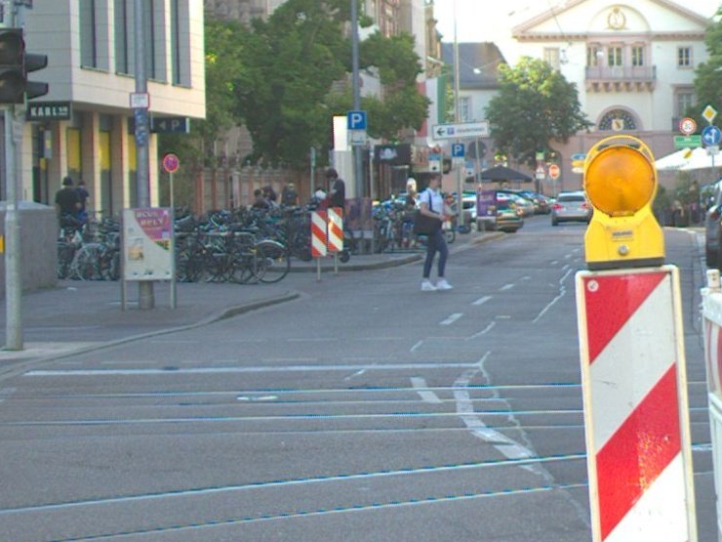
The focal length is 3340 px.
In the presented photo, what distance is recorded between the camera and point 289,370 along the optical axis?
26146mm

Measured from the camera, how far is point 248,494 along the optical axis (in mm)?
15957

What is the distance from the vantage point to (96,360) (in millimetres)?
27590

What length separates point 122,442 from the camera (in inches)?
749

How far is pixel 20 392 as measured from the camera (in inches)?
950

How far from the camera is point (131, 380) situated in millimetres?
25318

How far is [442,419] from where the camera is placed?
20223mm

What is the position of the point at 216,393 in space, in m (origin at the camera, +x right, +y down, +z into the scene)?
(-1.01, 0.84, 23.53)

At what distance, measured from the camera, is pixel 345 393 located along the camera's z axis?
23.2 metres

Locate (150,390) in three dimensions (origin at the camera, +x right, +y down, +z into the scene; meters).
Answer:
(-1.48, 0.84, 23.81)

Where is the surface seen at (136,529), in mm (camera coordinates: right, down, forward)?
(-956, 1094, 14361)

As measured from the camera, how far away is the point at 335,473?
55.8 ft

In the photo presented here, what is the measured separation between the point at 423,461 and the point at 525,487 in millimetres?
1829
